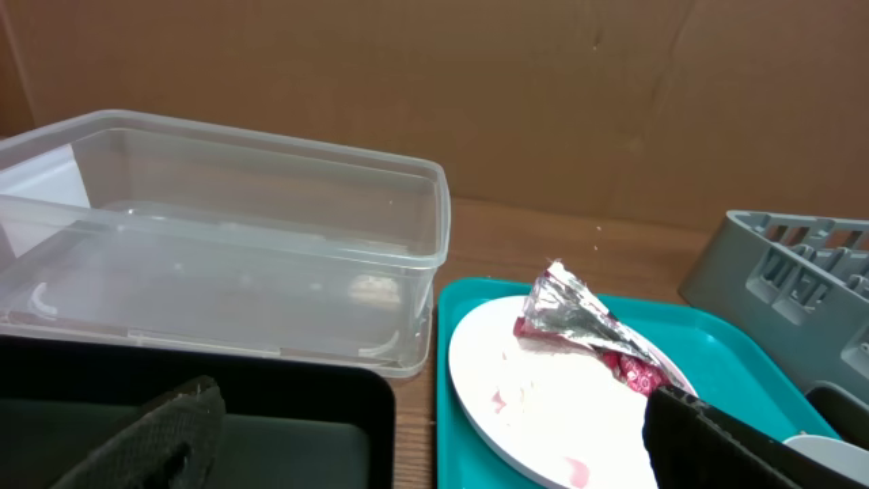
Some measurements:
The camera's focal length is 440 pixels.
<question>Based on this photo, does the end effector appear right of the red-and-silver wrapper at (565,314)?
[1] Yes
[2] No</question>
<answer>[2]</answer>
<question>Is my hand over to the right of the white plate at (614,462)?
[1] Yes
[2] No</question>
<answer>[2]</answer>
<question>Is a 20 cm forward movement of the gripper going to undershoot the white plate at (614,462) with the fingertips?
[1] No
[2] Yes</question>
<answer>[1]</answer>
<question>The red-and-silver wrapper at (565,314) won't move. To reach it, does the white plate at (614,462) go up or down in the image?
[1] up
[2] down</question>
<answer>[1]</answer>
